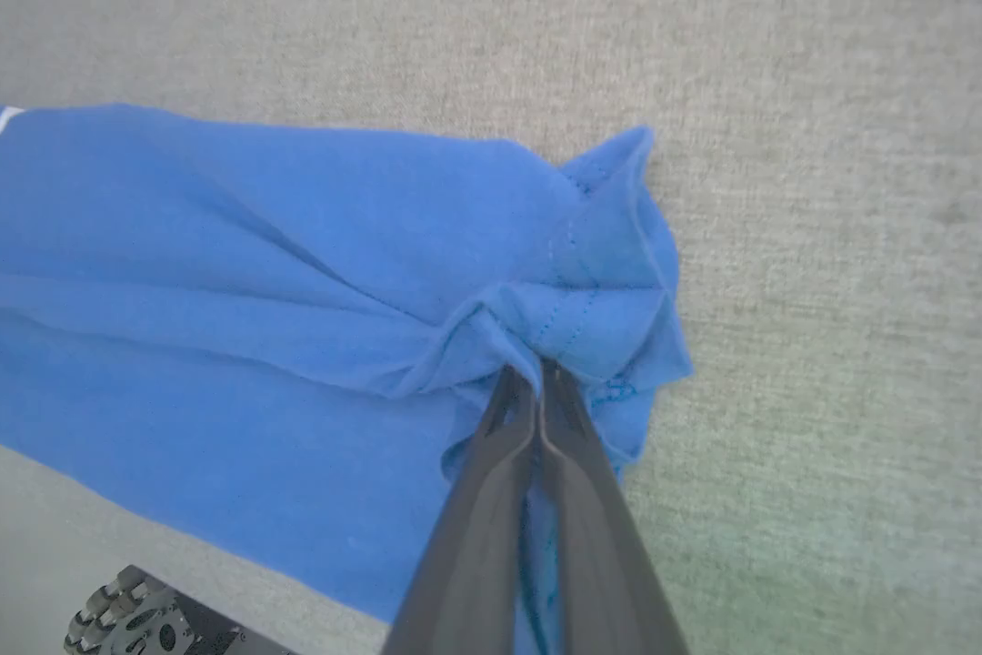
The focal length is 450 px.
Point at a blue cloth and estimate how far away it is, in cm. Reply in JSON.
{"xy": [253, 294], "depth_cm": 13.6}
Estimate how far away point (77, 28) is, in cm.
18.7
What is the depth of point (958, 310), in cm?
7.8
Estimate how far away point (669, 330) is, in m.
0.092
